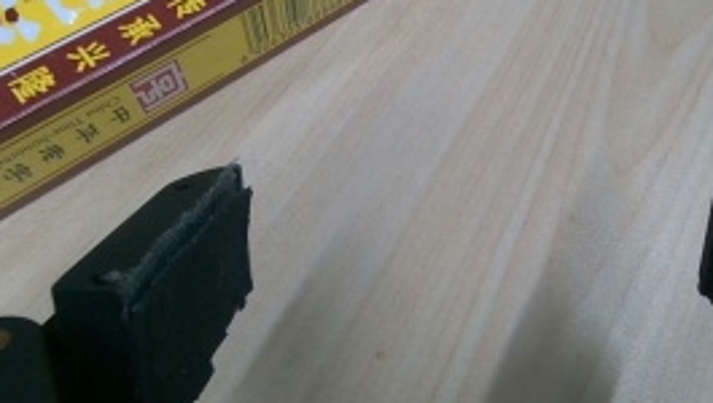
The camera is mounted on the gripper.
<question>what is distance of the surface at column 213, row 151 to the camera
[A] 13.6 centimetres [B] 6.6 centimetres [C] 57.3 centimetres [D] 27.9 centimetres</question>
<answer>A</answer>
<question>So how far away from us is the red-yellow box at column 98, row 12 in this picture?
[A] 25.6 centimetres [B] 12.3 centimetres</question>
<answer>B</answer>
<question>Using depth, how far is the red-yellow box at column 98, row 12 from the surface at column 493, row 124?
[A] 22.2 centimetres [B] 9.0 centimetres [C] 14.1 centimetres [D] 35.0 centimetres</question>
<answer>B</answer>
